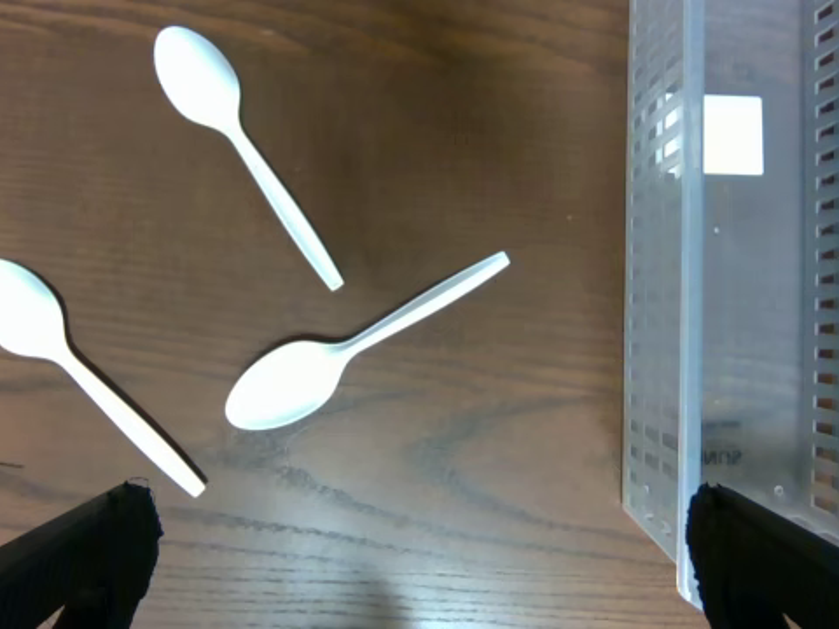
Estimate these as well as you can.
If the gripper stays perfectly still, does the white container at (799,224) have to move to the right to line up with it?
No.
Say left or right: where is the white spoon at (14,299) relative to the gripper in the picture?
left
